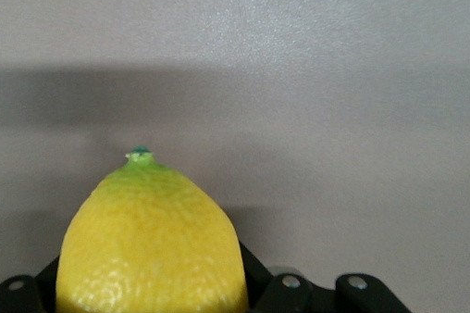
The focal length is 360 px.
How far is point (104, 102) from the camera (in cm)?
17.3
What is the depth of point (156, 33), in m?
0.168
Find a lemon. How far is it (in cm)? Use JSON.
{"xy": [150, 260], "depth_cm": 9.1}
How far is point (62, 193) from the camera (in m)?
0.179
